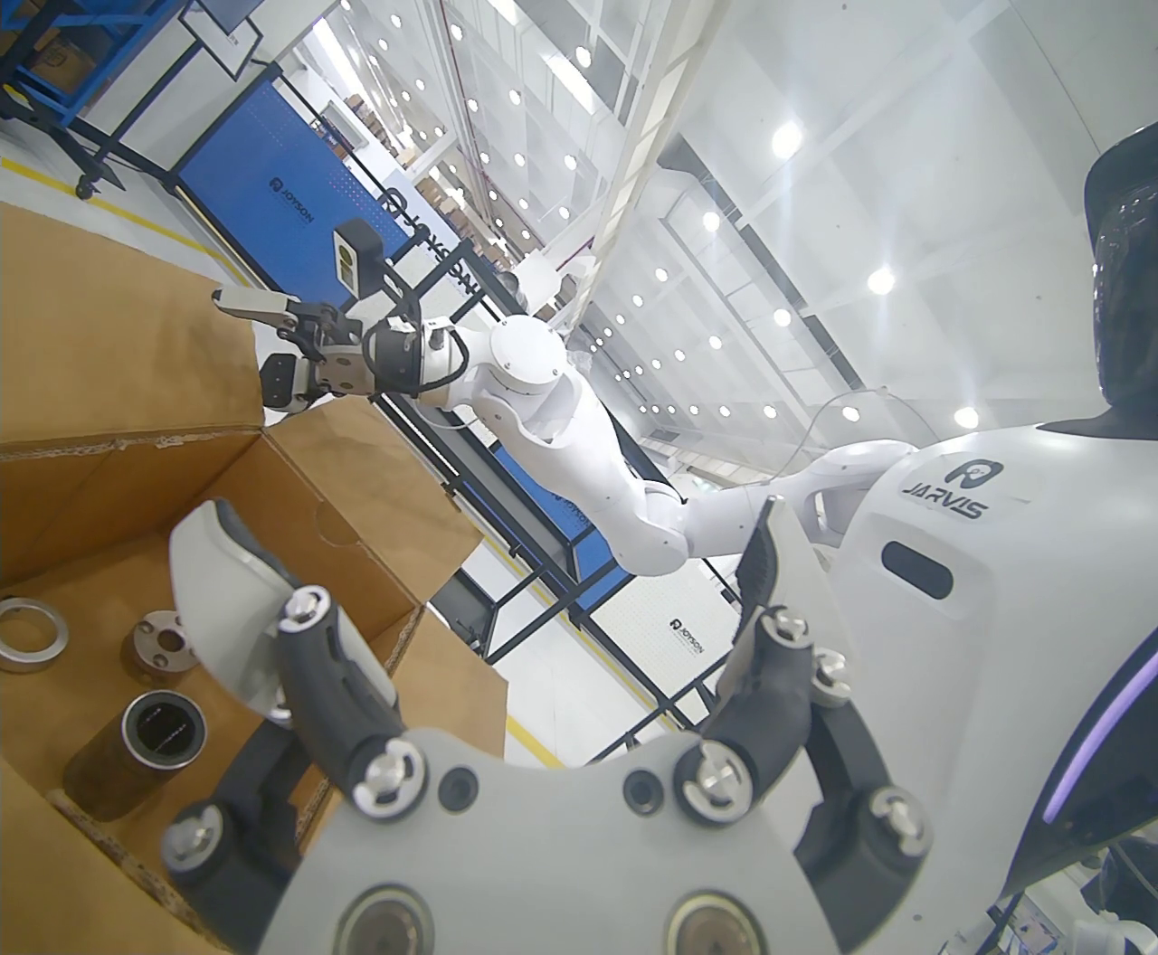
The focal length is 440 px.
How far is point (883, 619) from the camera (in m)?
0.33
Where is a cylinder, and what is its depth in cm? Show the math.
Location: (155, 651)
Opposite edges: (135, 625), (182, 676)
Size in pixels = sqrt((182 - 135)**2 + (676 - 625)**2) = 69 px
Actual size ~ 5.2 cm
Depth = focal length * actual size / size in pixels = 440 * 5.2 / 69 = 33.2 cm
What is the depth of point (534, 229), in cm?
639.3
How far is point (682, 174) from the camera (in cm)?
533.9
